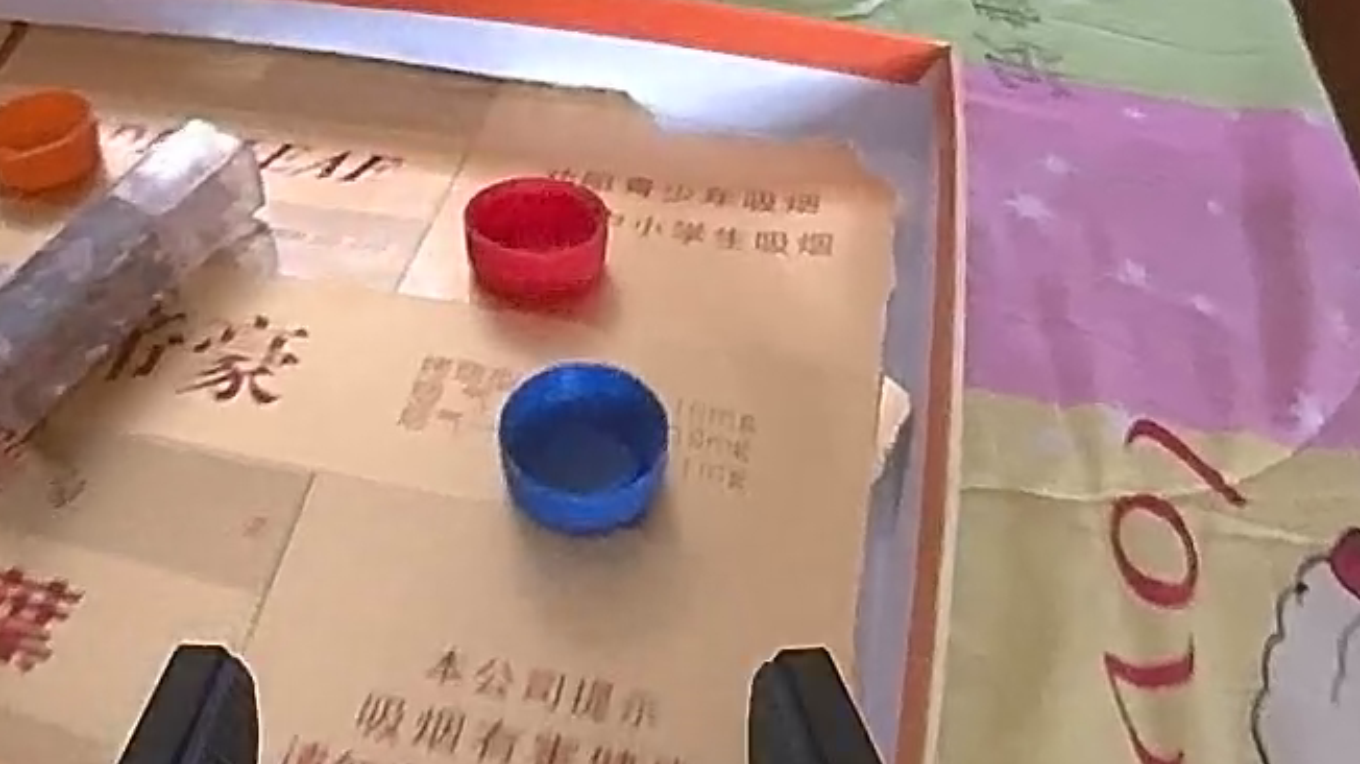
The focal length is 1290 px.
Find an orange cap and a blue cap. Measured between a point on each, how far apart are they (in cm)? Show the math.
Orange cap: pixel (38, 138), depth ≈ 31.4 cm
Blue cap: pixel (580, 449), depth ≈ 23.6 cm
Offset in the image plane ≈ 15.3 cm
Depth offset = 31.4 − 23.6 = 7.8 cm
Straight-line distance = √(offset in the image plane² + depth offset²) = √(15.3² + 7.8²) = 17.2 cm
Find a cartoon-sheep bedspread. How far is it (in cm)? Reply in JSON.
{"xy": [1162, 251], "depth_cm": 29.1}
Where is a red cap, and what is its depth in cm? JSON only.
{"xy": [537, 241], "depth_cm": 27.9}
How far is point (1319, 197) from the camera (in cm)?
30.5
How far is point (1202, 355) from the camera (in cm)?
26.6
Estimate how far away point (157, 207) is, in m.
0.265
